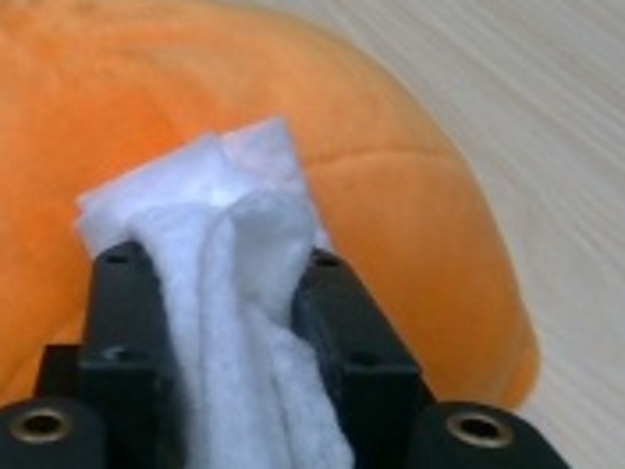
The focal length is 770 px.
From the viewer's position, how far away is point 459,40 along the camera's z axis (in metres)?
0.296

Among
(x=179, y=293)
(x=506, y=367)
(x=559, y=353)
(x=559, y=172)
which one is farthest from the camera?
(x=559, y=172)

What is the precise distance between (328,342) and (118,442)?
24 mm

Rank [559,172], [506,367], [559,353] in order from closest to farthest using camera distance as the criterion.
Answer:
[506,367], [559,353], [559,172]

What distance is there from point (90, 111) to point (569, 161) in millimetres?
180

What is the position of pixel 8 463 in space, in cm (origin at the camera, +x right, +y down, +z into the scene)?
(-2.5, 1.9, 5.9)

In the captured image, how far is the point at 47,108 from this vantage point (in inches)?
4.80

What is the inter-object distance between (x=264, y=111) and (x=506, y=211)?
5.68 inches

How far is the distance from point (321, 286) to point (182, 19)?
5.5 centimetres

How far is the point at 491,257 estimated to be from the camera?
139mm

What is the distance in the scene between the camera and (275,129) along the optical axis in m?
0.109

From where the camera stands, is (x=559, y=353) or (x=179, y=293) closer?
(x=179, y=293)

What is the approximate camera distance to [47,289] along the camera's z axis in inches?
3.94

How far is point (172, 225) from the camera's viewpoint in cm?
9.4

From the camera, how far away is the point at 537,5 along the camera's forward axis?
0.316 meters

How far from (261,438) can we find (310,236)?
3.2cm

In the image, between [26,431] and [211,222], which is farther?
[211,222]

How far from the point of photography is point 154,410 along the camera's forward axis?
7.2 cm

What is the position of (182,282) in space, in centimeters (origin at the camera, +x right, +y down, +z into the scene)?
(-1.5, 0.6, 8.8)

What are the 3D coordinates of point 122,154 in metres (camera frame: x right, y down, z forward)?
(-0.026, -0.011, 0.105)

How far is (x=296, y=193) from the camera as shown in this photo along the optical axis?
10.2 cm

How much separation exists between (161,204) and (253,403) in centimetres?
3.2
